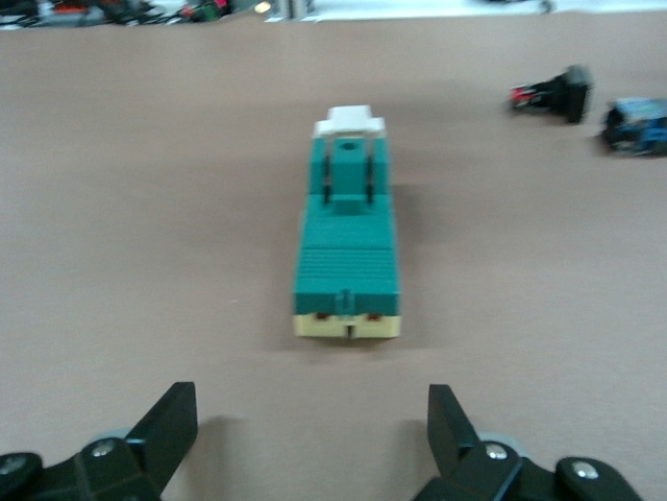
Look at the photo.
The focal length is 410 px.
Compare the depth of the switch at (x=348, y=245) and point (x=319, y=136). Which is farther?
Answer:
point (x=319, y=136)
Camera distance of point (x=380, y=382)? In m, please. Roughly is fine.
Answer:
0.16
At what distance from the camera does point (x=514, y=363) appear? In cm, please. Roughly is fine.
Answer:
17
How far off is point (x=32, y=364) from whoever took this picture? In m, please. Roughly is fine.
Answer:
0.17
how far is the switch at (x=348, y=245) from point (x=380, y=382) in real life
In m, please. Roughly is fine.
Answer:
0.06
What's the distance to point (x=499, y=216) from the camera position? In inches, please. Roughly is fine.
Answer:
10
